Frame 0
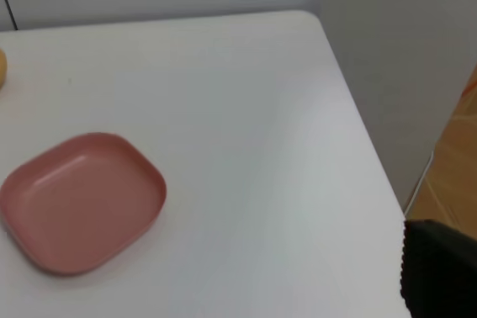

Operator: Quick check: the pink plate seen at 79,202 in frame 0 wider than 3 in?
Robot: Yes.
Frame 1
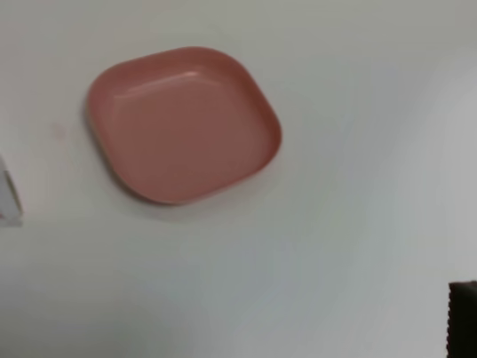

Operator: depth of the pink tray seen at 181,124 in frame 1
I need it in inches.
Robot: 17.5 in.
